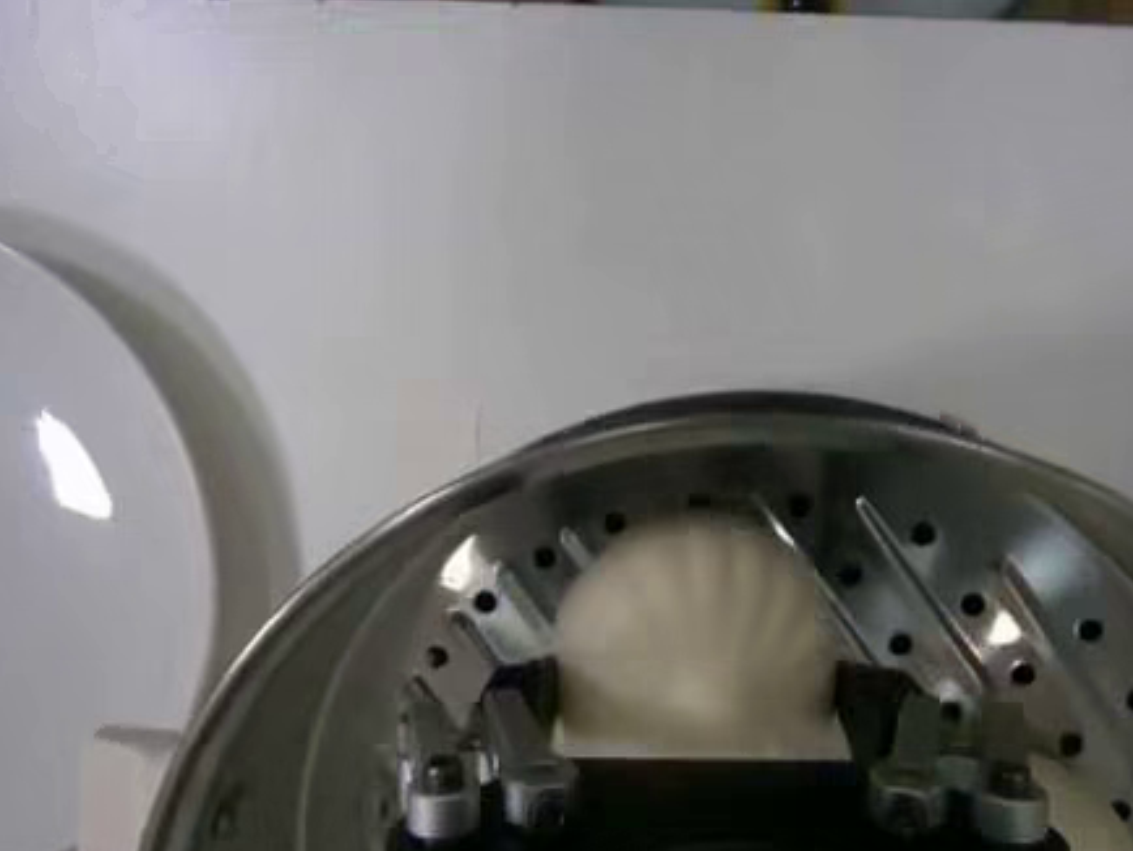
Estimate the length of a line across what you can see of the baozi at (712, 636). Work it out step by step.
Physical size ≈ 7.6 cm
Edge pixels: (554, 636), (834, 636)
Apparent size = 834 − 554 = 280 px
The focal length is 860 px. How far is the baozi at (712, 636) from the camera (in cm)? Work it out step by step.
Depth = focal length × physical size ÷ apparent size = 860 × 7.6 ÷ 280 = 23.3 cm
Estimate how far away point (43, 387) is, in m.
0.404
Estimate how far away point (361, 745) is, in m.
0.265
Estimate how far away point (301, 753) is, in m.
0.251
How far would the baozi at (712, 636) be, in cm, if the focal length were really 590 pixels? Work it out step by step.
Depth = focal length × physical size ÷ apparent size = 590 × 7.6 ÷ 280 = 16.0 cm
